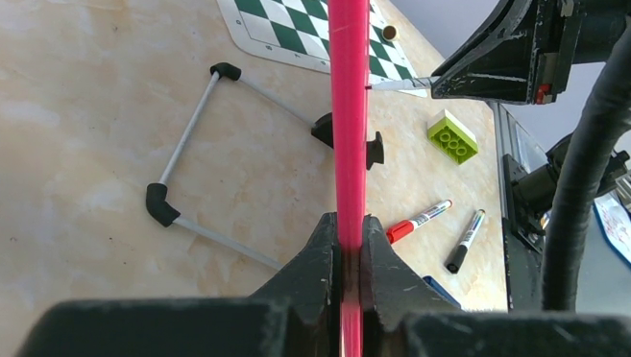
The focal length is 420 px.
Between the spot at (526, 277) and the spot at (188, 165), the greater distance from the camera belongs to the spot at (526, 277).
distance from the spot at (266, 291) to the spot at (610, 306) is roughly 76.8 centimeters
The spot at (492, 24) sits 32.0 centimeters from the camera.
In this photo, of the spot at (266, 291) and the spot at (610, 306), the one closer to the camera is the spot at (266, 291).
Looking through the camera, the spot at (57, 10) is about 27.2 centimeters away.
